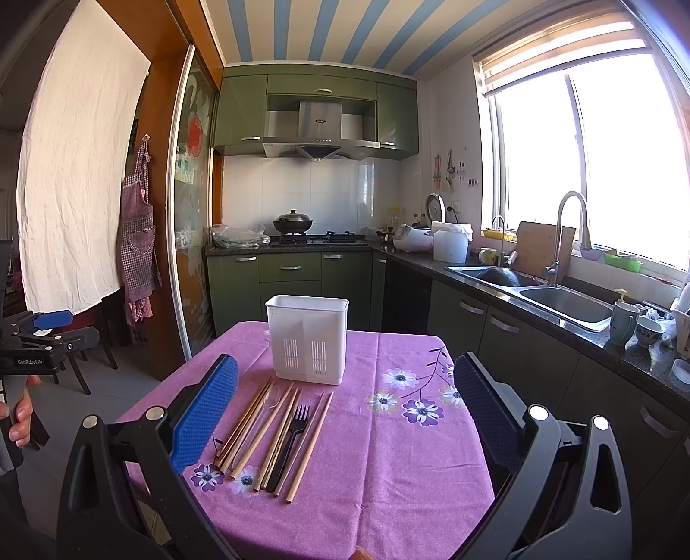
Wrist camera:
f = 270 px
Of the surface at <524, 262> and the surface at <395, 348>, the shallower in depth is the surface at <395, 348>.
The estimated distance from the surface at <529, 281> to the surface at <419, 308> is 58.6 centimeters.
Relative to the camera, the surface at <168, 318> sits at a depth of 130.0 centimeters.
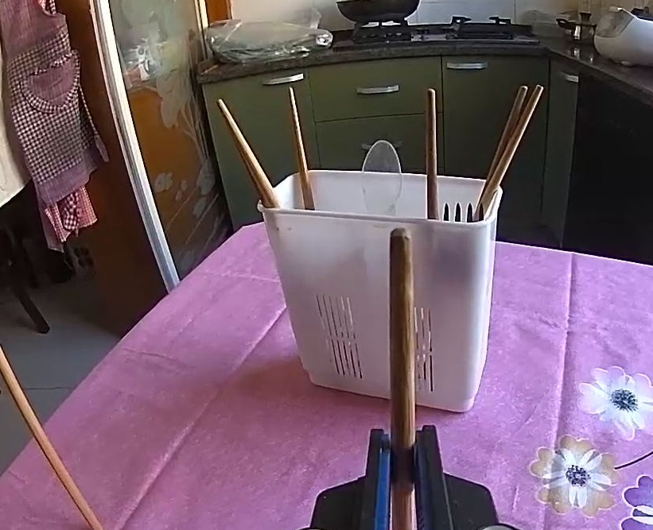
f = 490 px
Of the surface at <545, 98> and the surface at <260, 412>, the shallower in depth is the surface at <260, 412>.
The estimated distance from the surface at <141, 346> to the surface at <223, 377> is 11.1 centimeters.
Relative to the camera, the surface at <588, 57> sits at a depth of 130.9 centimeters.
